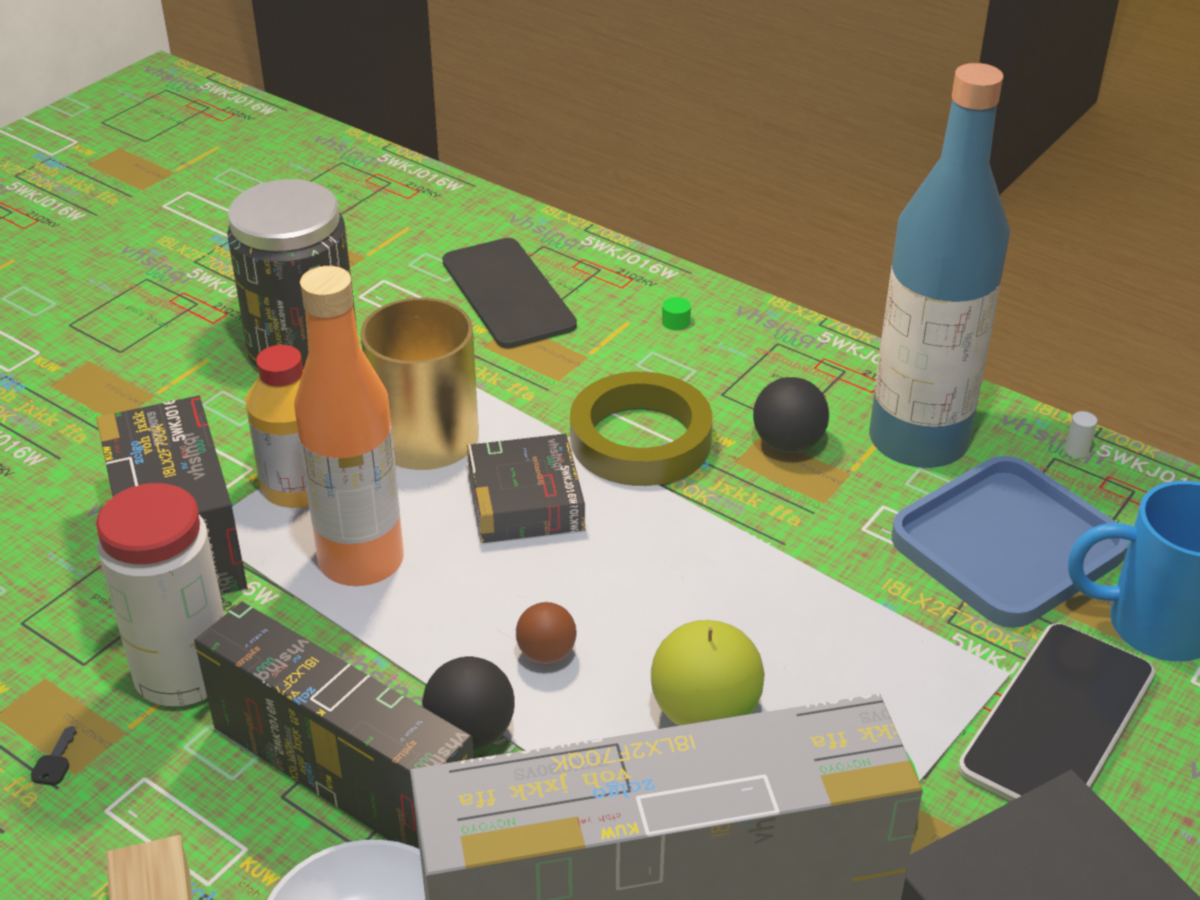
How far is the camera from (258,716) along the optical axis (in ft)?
3.204

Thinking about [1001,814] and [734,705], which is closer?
[1001,814]

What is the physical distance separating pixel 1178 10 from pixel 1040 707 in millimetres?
3177

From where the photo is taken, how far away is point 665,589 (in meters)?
1.116

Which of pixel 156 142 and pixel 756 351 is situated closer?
pixel 756 351

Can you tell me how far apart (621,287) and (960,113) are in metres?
0.407

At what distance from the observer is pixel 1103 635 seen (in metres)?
1.087

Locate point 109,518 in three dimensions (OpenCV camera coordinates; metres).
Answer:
(-0.289, 0.040, 0.966)

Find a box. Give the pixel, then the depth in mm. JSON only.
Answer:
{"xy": [525, 488], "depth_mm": 1154}

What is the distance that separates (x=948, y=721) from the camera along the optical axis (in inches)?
40.46

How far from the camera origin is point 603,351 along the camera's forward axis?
132.6cm

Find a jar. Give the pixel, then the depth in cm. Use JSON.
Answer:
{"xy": [159, 587], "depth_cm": 96.5}

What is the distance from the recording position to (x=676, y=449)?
3.909ft

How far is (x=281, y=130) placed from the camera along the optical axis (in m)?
1.599

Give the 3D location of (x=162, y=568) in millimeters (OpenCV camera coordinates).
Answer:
(-256, 69, 960)

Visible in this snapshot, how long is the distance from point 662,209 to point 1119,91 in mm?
1092

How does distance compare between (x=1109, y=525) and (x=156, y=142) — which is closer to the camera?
(x=1109, y=525)

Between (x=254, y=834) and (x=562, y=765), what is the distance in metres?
0.378

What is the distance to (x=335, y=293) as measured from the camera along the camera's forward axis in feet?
3.222
